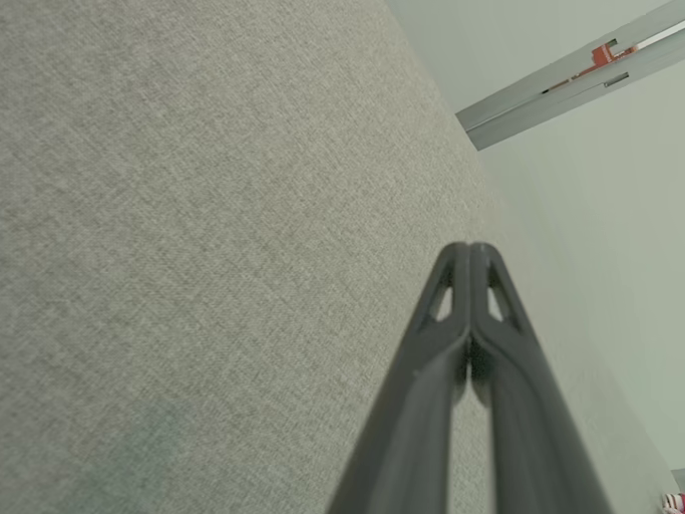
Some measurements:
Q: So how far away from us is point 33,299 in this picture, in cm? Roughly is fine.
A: 15 cm
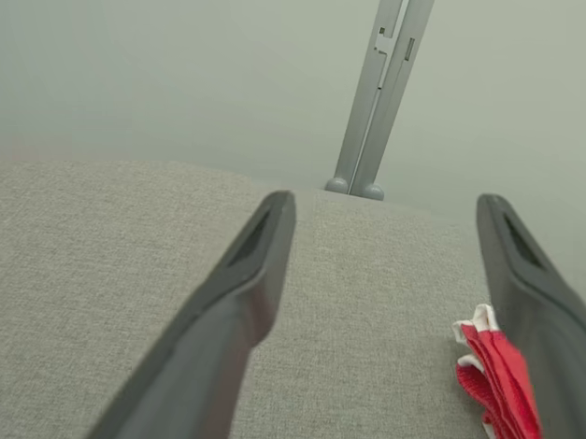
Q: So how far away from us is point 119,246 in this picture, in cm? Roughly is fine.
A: 34 cm
